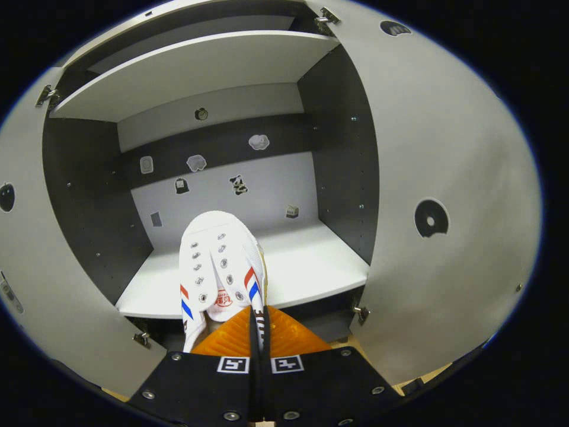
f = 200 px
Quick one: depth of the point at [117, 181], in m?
0.344
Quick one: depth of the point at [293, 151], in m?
0.468
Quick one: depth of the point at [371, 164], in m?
0.265
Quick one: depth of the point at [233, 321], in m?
0.104
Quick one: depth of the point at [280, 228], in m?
0.539
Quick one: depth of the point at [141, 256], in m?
0.415
